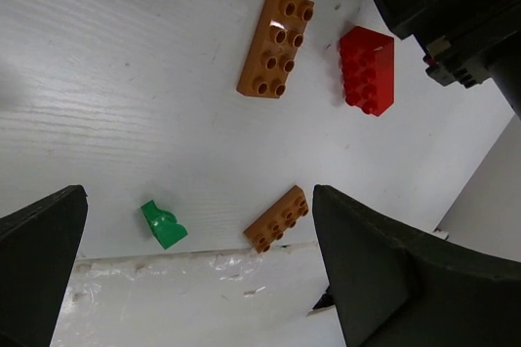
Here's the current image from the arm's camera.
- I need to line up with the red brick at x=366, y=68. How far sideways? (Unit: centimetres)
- Right by 11.6 cm.
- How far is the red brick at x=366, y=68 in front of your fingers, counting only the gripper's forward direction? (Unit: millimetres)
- 133 mm.
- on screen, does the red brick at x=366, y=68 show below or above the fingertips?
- Above.
